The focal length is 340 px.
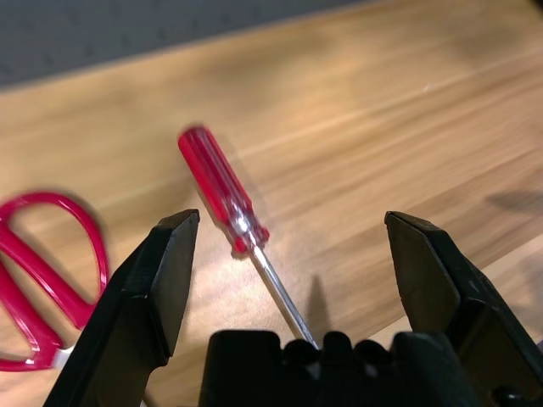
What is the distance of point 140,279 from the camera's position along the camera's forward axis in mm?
83

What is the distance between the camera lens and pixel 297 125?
9.39 inches

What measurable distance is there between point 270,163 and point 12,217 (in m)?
0.16

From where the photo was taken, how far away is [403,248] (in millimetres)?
107

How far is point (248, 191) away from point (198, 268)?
5.8 centimetres

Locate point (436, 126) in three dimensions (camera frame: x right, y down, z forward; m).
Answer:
(0.128, -0.059, 0.254)

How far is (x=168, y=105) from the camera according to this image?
23.1cm

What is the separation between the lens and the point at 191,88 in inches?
9.38

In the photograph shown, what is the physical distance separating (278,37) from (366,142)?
0.11m

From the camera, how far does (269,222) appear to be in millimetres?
211

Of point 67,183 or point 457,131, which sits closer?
point 67,183

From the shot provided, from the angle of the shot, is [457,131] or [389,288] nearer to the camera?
[389,288]

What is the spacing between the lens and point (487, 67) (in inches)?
11.09

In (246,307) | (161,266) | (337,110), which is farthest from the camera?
(337,110)

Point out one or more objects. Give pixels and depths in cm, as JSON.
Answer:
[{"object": "screwdriver", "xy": [215, 182], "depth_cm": 19.8}, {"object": "red-handled scissors", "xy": [51, 279], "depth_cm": 18.0}]

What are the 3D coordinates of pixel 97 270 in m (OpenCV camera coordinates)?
(-0.097, 0.038, 0.189)

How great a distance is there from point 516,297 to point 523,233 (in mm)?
47

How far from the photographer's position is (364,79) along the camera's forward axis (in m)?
0.26
